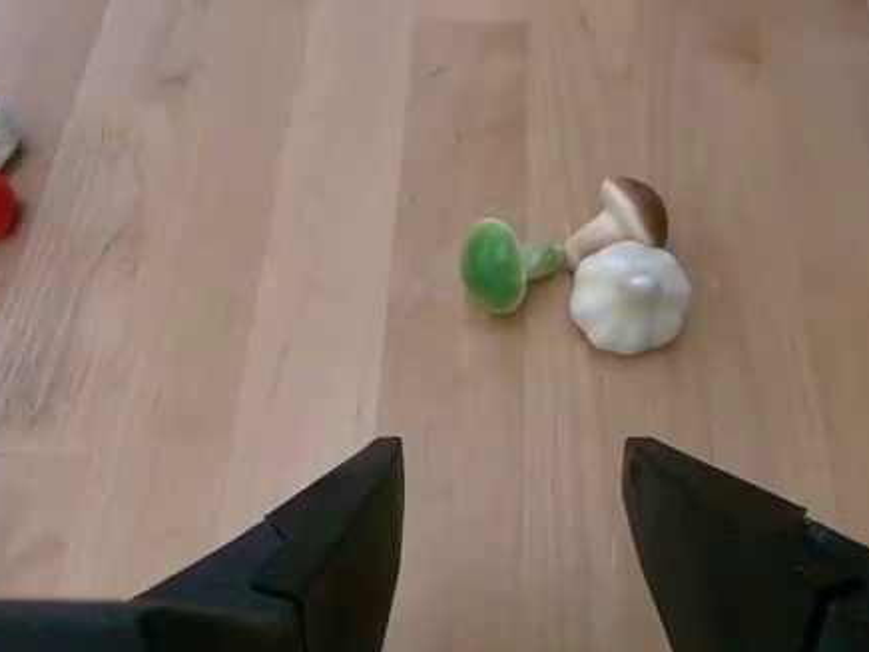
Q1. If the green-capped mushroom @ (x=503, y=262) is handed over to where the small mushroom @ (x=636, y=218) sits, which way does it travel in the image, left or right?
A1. Right

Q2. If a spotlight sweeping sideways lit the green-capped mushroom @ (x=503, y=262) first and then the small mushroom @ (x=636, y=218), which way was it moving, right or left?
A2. Right

